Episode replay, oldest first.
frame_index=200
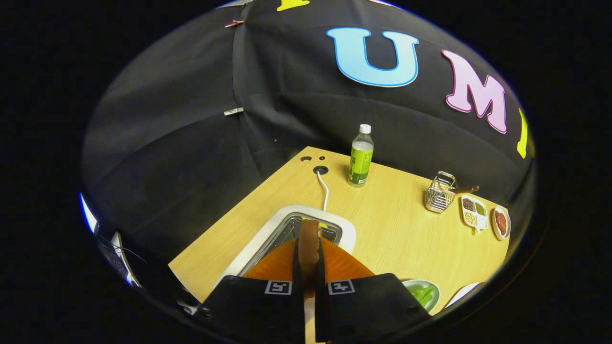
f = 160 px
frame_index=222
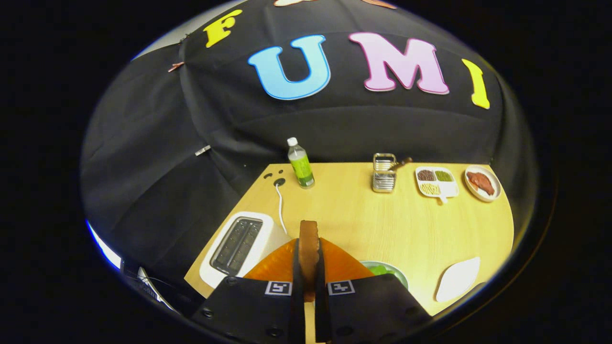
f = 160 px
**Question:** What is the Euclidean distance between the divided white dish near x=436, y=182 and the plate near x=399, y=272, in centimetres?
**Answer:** approximately 37cm

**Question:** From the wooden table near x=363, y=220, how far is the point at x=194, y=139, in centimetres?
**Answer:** approximately 87cm

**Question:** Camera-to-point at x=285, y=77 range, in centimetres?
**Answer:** approximately 48cm

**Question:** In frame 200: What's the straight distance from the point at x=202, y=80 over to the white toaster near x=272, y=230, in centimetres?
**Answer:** approximately 66cm

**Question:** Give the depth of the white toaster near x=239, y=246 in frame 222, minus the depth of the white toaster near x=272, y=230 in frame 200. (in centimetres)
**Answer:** 5cm

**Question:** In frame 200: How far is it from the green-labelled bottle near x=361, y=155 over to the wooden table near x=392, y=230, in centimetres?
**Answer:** approximately 24cm

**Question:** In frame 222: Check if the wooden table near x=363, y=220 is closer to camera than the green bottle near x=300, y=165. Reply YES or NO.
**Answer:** YES

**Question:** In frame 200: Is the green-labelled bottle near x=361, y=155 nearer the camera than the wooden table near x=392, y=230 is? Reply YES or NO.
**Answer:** NO

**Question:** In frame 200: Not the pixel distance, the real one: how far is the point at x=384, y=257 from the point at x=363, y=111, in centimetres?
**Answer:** approximately 53cm

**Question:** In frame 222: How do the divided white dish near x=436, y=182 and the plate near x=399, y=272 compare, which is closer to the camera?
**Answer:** the plate

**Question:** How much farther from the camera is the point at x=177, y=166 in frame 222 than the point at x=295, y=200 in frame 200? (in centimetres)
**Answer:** 11cm

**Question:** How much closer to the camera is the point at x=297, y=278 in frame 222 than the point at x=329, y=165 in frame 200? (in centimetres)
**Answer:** 51cm

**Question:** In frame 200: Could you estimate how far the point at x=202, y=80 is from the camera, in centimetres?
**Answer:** approximately 38cm

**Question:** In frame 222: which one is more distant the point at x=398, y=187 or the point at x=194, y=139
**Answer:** the point at x=194, y=139

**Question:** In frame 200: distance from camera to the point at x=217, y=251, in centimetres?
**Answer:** approximately 30cm

